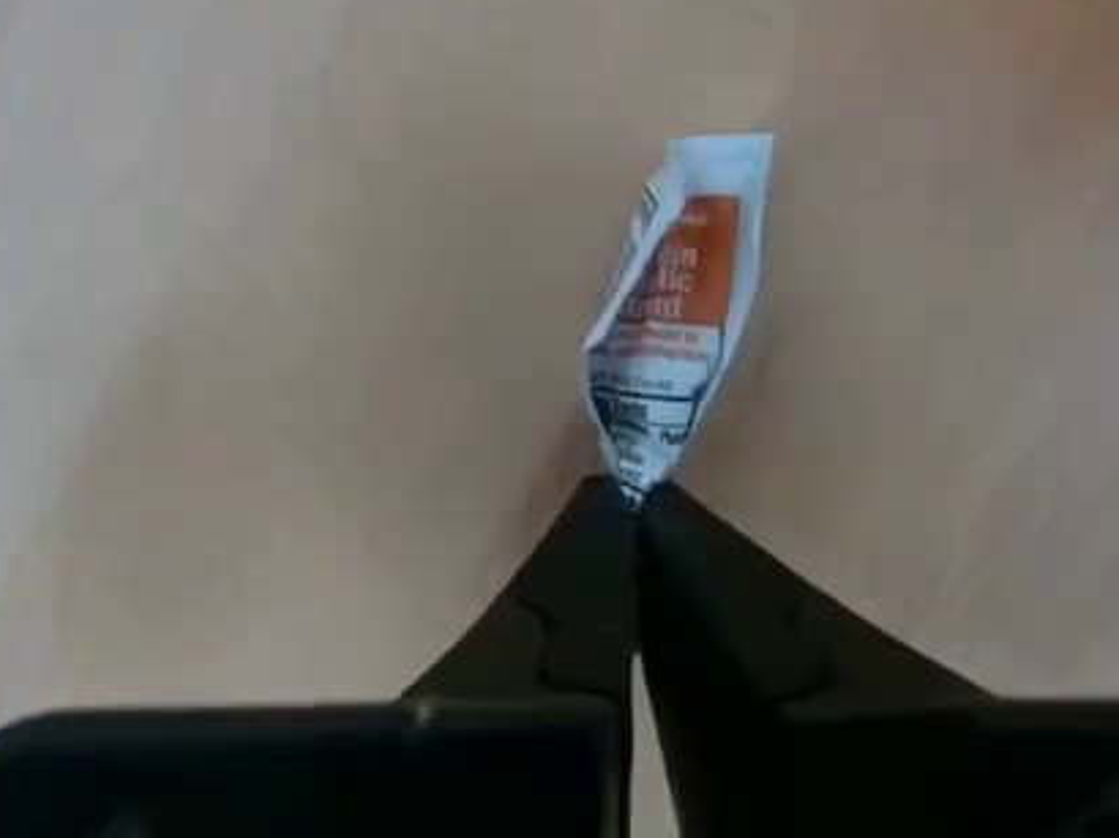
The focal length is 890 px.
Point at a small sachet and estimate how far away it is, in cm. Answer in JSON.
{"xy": [678, 279], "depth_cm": 9.8}
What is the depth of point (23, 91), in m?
0.089
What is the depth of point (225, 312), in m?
0.096
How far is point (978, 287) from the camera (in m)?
0.104
